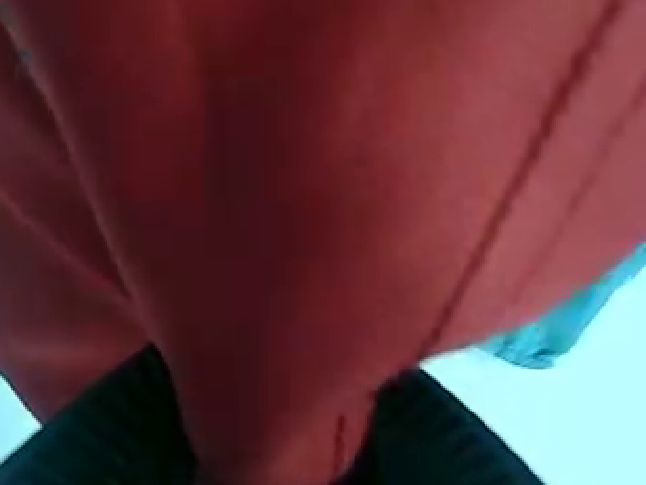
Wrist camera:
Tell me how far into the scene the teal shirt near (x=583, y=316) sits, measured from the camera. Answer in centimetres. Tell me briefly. Approximately 28.1 centimeters.
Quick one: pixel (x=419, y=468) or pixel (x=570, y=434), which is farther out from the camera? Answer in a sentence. It would be pixel (x=570, y=434).
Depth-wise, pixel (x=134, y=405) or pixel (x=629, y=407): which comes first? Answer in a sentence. That would be pixel (x=134, y=405).
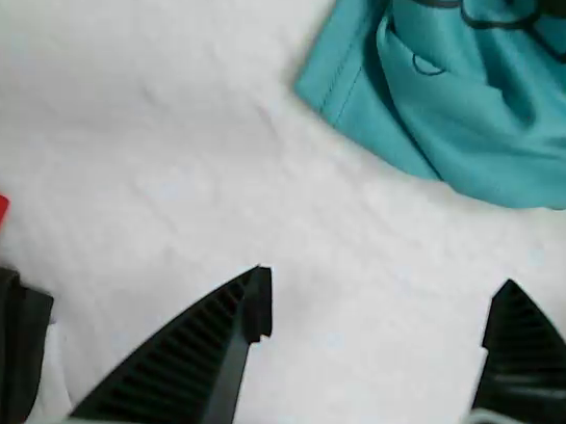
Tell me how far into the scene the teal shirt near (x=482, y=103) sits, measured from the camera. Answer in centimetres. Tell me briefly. Approximately 15.3 centimeters.
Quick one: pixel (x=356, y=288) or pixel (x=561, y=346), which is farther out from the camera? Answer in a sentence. It would be pixel (x=356, y=288).
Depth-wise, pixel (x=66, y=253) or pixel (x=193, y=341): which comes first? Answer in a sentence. That would be pixel (x=193, y=341).
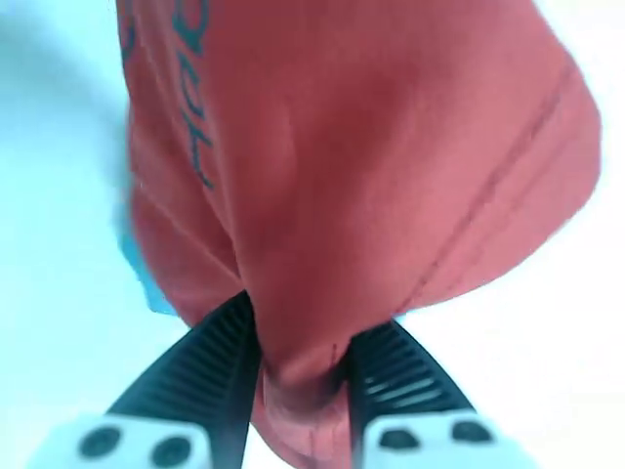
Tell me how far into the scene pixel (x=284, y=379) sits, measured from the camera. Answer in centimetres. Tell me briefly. Approximately 10.9 centimeters.
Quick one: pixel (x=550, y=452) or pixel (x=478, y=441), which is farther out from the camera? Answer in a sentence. It would be pixel (x=550, y=452).
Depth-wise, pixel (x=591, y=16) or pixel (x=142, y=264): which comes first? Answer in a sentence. That would be pixel (x=142, y=264).
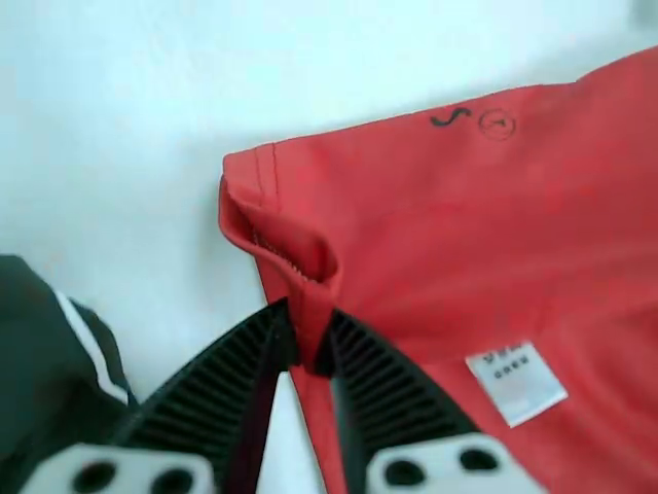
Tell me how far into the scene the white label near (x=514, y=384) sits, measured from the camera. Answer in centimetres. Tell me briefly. Approximately 18.8 centimeters.
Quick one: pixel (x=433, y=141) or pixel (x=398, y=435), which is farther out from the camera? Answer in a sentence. It would be pixel (x=433, y=141).
